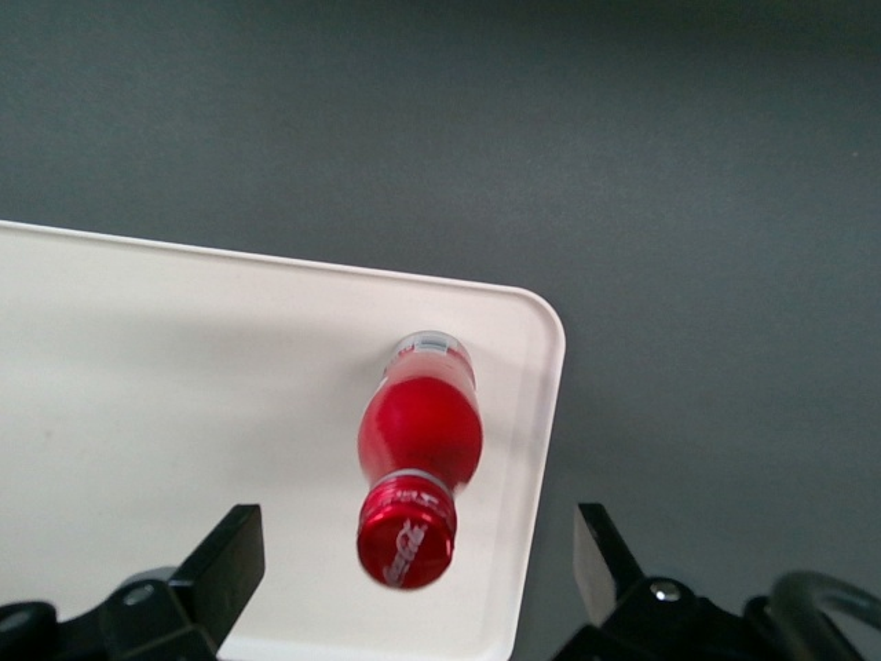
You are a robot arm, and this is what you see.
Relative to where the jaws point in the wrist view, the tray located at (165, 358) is 1.5 centimetres up.
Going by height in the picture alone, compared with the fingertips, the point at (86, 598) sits lower.
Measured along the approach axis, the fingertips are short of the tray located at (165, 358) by 16.9 centimetres.
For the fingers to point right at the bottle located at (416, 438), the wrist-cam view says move up.
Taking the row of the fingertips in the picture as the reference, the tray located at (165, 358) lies above it.
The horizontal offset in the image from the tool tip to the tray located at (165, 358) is 16.3 centimetres left.
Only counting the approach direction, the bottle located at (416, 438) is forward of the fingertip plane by 2.6 centimetres.
